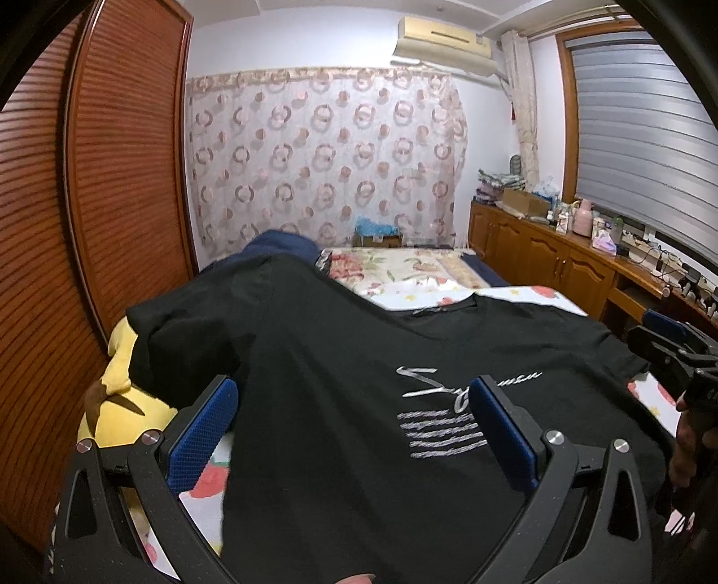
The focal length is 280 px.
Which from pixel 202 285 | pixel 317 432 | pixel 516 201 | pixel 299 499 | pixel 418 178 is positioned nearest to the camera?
pixel 299 499

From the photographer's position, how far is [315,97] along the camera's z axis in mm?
1616

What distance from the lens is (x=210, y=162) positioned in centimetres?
172.6

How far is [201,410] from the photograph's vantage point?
0.280 ft

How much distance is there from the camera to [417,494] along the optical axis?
0.538 feet

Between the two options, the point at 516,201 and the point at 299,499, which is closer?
the point at 299,499

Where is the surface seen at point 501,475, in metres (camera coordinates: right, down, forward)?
(0.125, 0.142, 0.172)

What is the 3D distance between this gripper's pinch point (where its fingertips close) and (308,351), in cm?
10.3

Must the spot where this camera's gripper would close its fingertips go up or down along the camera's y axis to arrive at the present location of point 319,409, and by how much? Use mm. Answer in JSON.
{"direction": "down", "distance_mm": 45}

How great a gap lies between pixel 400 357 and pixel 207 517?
24.9 centimetres

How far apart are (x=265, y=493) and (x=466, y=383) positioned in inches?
8.87

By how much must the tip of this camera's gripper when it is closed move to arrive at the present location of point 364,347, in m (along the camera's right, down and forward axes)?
(0.015, 0.011, 0.153)

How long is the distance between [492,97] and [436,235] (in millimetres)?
1395

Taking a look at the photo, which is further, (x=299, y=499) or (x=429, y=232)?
(x=429, y=232)

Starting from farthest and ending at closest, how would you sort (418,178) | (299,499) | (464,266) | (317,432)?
(418,178) > (464,266) > (317,432) > (299,499)

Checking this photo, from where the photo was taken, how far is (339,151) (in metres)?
1.835

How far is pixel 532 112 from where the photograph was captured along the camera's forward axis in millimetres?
1432

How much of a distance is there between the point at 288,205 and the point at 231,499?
204.9cm

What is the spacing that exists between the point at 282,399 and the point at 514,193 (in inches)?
80.60

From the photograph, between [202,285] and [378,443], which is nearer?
[378,443]

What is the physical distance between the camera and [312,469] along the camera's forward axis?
0.170 meters

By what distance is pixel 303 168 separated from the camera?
6.097ft

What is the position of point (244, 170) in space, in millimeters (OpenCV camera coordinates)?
(-788, -983, 1798)

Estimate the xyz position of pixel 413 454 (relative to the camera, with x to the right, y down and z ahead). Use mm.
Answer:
(51, 122, 195)

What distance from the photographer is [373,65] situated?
1524 millimetres

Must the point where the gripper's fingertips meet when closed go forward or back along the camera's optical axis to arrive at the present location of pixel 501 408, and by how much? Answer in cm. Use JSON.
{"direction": "back", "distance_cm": 4.7}

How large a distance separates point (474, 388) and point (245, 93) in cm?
227.8
